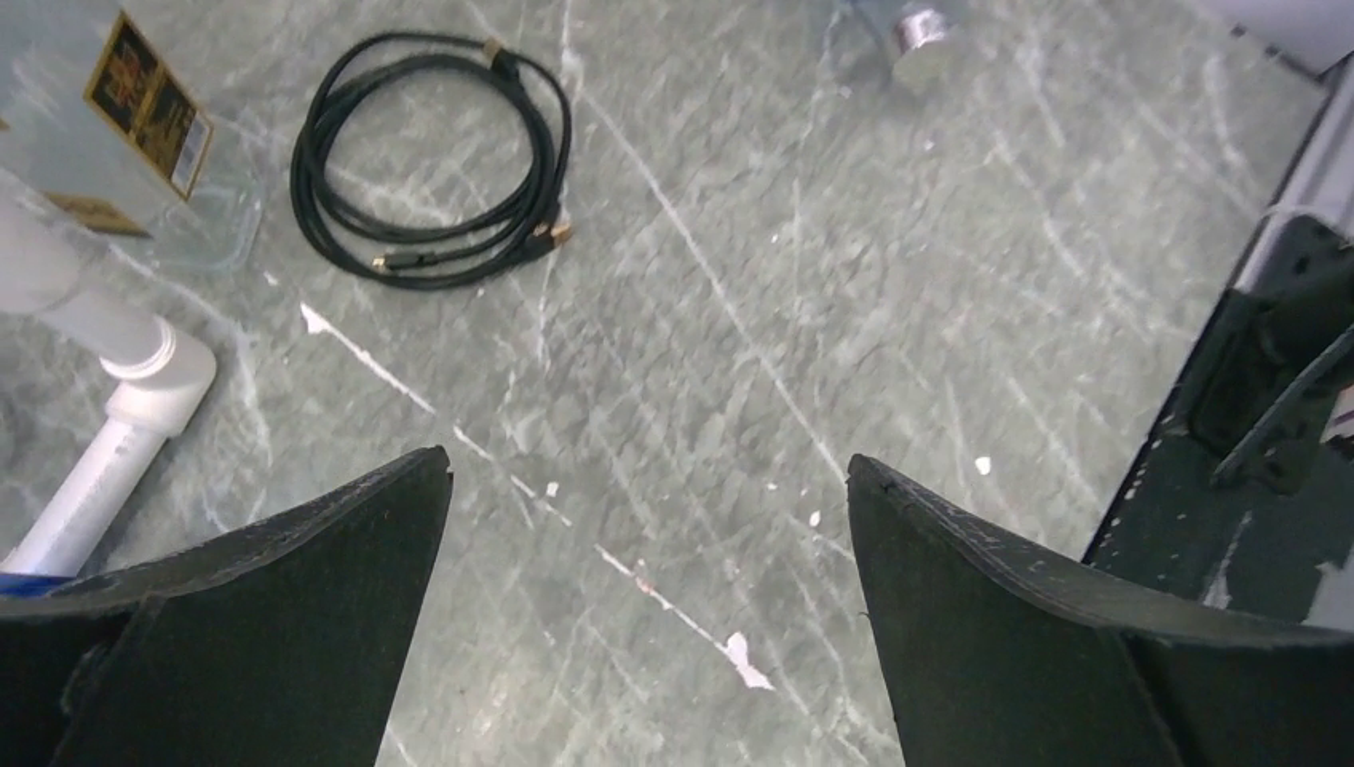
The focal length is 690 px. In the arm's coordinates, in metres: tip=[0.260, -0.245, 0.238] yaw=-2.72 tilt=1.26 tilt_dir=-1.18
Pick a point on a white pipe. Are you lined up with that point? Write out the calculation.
White pipe: pixel (58, 544)
Going straight down, the gripper lands at: (623, 576)
Gap right in the image: about -0.259 m
Gap up in the image: about 0.006 m
Image right, in the arm's axes = (cos(yaw), sin(yaw)) = (cos(-2.72), sin(-2.72)) = (-0.912, -0.409)
Image up, in the arm's axes = (-sin(yaw), cos(yaw)) = (0.409, -0.912)
Move = gap right * image right + gap up * image up = -0.259 * (-0.912, -0.409) + 0.006 * (0.409, -0.912) = (0.239, 0.100) m
Target = tip + move = (0.260, -0.245) + (0.239, 0.100) = (0.499, -0.145) m
Length of the move = sqrt(0.239^2 + 0.100^2) = 0.259 m
Lined up (within 0.02 m)? 0.259 >= 0.02, so no
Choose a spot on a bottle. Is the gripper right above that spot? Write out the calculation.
Bottle: pixel (115, 144)
Going straight down, the gripper lands at: (623, 576)
Gap right in the image: about -0.219 m
Gap up in the image: about 0.156 m
Image right, in the arm's axes = (cos(yaw), sin(yaw)) = (cos(-2.72), sin(-2.72)) = (-0.912, -0.409)
Image up, in the arm's axes = (-sin(yaw), cos(yaw)) = (0.409, -0.912)
Move = gap right * image right + gap up * image up = -0.219 * (-0.912, -0.409) + 0.156 * (0.409, -0.912) = (0.264, -0.053) m
Target = tip + move = (0.260, -0.245) + (0.264, -0.053) = (0.524, -0.298) m
Length of the move = sqrt(0.264^2 + (-0.053)^2) = 0.269 m
Lined up (within 0.02 m)? 0.269 >= 0.02, so no
